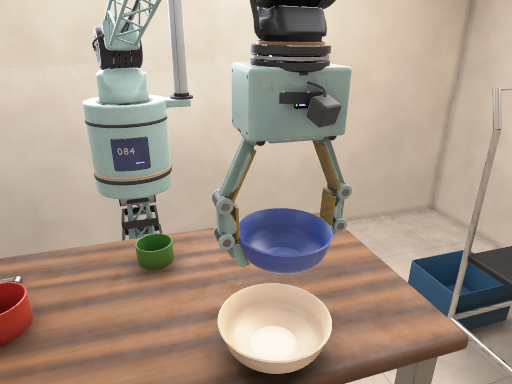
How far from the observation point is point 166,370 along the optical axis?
54.1 centimetres

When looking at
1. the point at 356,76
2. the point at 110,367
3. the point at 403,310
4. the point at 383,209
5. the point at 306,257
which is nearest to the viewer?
the point at 306,257

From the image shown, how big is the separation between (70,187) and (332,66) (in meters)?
2.000

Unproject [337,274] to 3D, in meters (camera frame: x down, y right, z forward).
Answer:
(0.167, 0.165, 0.760)

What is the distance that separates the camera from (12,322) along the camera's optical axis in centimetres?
58.5

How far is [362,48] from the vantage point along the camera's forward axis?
7.519 feet

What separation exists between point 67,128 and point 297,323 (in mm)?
1792

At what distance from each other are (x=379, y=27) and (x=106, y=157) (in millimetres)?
1814

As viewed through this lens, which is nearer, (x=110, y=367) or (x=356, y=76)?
(x=110, y=367)

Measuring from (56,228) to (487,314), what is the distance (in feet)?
7.400

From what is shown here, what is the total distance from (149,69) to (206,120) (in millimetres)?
406

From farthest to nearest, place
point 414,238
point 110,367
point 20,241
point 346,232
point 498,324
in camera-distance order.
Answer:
point 414,238 > point 20,241 > point 498,324 > point 346,232 > point 110,367

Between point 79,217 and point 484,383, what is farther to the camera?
point 79,217

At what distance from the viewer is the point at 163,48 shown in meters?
1.957

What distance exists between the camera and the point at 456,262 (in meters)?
1.969

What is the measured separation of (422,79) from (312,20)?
2.421 m

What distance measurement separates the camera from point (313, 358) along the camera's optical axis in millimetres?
516

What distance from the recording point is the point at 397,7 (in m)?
2.264

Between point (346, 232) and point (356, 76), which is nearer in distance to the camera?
point (346, 232)

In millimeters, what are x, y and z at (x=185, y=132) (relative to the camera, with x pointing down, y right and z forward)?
(-341, -404, 2152)

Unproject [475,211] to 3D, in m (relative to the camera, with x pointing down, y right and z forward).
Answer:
(0.073, 0.825, 1.413)

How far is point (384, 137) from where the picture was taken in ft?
8.459

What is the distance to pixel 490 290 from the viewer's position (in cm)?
166.0
